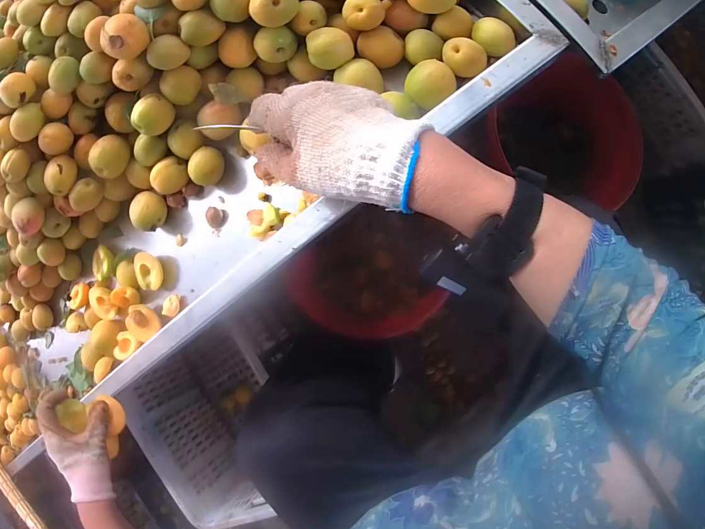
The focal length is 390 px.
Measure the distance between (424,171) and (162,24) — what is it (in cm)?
29.8

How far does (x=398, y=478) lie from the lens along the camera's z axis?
35.4 centimetres

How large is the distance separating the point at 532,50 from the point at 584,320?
22.7 cm

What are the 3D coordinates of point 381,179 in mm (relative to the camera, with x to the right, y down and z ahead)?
(18, -51, 230)

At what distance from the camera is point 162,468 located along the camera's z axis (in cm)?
62.3

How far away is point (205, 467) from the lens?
2.354 feet

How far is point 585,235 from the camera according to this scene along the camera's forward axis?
0.219 meters

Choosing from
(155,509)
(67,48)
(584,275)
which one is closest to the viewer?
(584,275)

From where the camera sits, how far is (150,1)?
0.907 feet

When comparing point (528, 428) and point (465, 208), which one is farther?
point (528, 428)

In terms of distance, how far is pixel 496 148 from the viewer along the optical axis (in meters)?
0.499

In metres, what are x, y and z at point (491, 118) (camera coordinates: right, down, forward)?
(0.199, -0.200, 0.492)

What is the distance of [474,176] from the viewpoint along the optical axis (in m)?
0.223

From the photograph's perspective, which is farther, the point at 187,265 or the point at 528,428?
the point at 187,265

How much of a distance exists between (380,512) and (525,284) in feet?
0.666

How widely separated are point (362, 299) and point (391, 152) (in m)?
0.421

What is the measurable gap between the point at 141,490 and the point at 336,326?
55.6 cm

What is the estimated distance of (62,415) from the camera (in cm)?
33.5

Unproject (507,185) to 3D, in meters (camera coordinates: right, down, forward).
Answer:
(0.098, -0.049, 0.228)

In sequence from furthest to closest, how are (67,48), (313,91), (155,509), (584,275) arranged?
(155,509) → (67,48) → (313,91) → (584,275)

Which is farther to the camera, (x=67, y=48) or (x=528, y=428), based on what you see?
(x=67, y=48)

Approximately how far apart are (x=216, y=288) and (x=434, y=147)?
0.815ft

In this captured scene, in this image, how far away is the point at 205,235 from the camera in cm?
41.8
